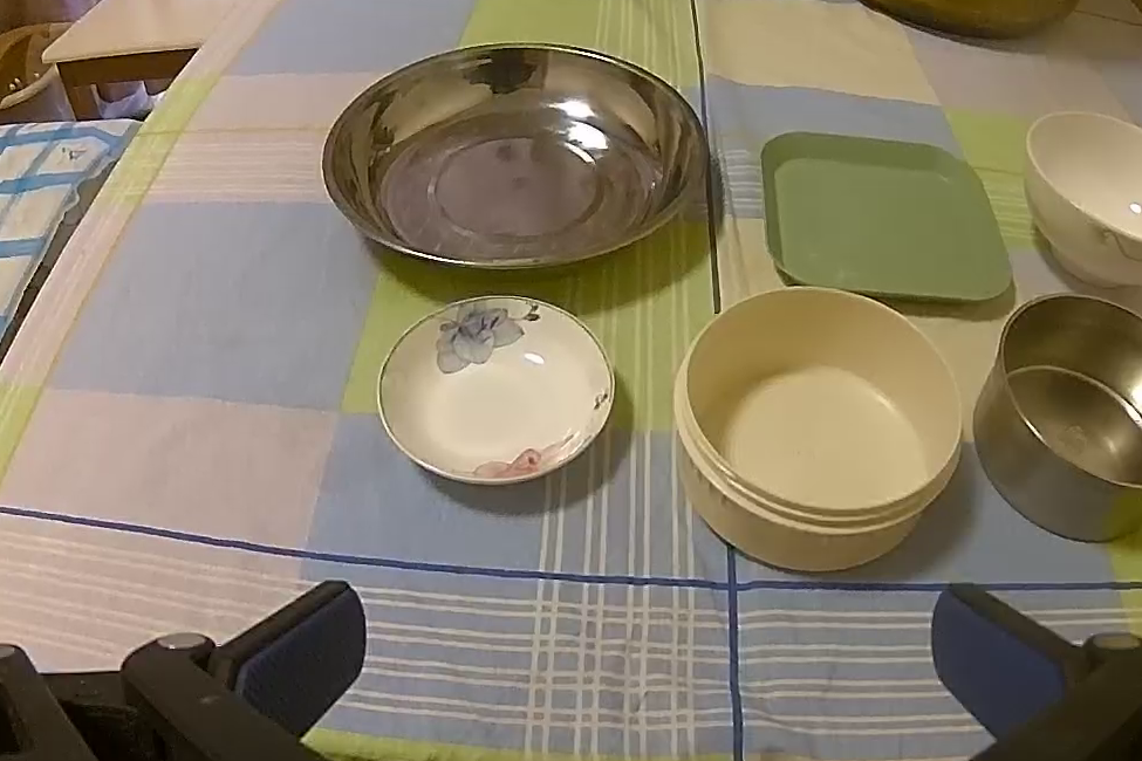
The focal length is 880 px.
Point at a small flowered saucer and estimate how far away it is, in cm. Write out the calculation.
Position in the image: (497, 386)
Edges: (377, 390), (614, 390)
Size in the image = 614 − 377 = 237 px
True size ≈ 10.5 cm
Distance from the camera = focal length × true size / size in the image = 880 × 10.5 / 237 = 39.0 cm
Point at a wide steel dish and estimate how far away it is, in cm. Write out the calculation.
Position in the image: (517, 170)
Edges: (322, 154), (704, 161)
Size in the image = √((704 − 322)² + (161 − 154)²) = 382 px
True size ≈ 21.0 cm
Distance from the camera = focal length × true size / size in the image = 880 × 21.0 / 382 = 48.4 cm
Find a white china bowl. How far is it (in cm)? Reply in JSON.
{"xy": [1123, 199], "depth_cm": 45.9}
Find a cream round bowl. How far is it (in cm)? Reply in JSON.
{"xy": [819, 427], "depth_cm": 38.6}
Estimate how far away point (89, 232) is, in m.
0.450
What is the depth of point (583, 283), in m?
0.441
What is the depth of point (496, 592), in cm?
33.0
